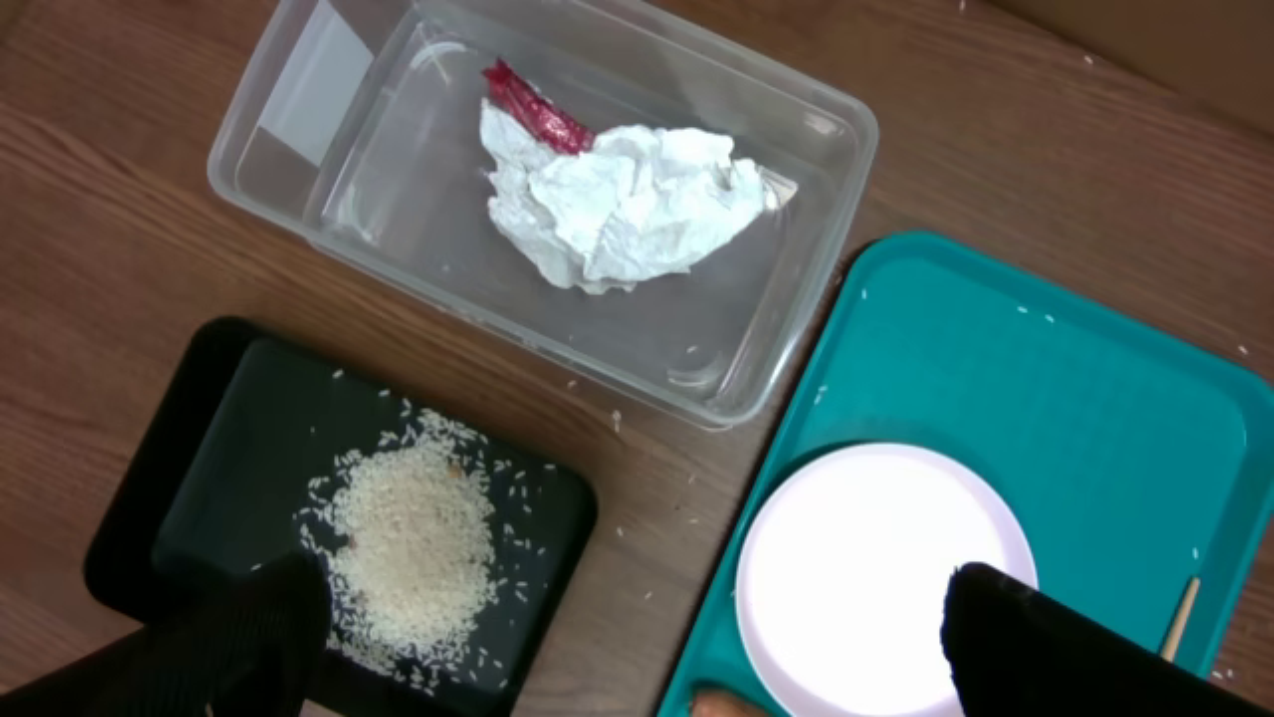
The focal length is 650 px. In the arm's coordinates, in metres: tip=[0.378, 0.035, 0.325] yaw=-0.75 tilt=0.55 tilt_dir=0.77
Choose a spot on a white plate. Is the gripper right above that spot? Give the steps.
White plate: at (882, 516)
Spot straight below the gripper: (622, 456)
Error right in the picture ≈ 0.168 m
Error up in the picture ≈ -0.036 m
Picture right, in the arm's axes = (cos(yaw), sin(yaw)) = (cos(-0.75), sin(-0.75)) = (0.732, -0.682)
Picture up, in the arm's axes = (-sin(yaw), cos(yaw)) = (0.682, 0.732)
Move = error right × picture right + error up × picture up = 0.168 × (0.732, -0.682) + (-0.036) × (0.682, 0.732) = (0.098, -0.141) m
Goal = tip + move = (0.378, 0.035) + (0.098, -0.141) = (0.476, -0.106) m
Distance to move = √(0.098² + (-0.141)²) = 0.172 m
Lined up (within 0.02 m)? 0.172 ≥ 0.02, so no
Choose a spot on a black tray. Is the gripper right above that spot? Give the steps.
Black tray: at (263, 415)
Spot straight below the gripper: (622, 456)
Error right in the picture ≈ -0.236 m
Error up in the picture ≈ 0.025 m
Picture right, in the arm's axes = (cos(yaw), sin(yaw)) = (cos(-0.75), sin(-0.75)) = (0.732, -0.682)
Picture up, in the arm's axes = (-sin(yaw), cos(yaw)) = (0.682, 0.732)
Move = error right × picture right + error up × picture up = -0.236 × (0.732, -0.682) + 0.025 × (0.682, 0.732) = (-0.156, 0.179) m
Goal = tip + move = (0.378, 0.035) + (-0.156, 0.179) = (0.222, 0.214) m
Distance to move = √((-0.156)² + 0.179²) = 0.237 m
Lined up (within 0.02 m)? 0.237 ≥ 0.02, so no
